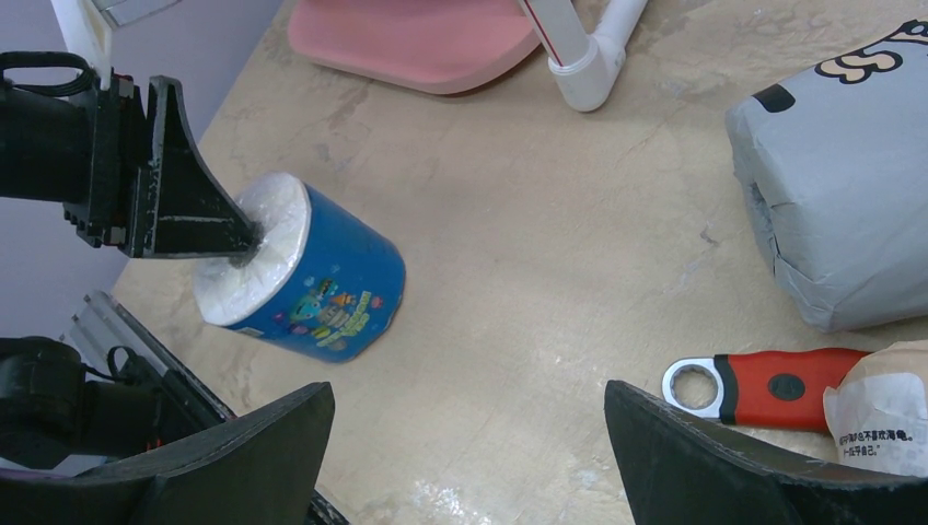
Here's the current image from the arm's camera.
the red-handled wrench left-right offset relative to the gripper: Right 14.3 centimetres.
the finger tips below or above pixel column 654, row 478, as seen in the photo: Above.
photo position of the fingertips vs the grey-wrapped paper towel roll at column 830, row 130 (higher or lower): Lower.
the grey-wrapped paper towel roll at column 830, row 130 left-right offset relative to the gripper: Right 13.1 centimetres.
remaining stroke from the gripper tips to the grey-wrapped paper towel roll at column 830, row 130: 7.2 centimetres.
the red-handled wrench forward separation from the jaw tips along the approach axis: 4.1 centimetres.
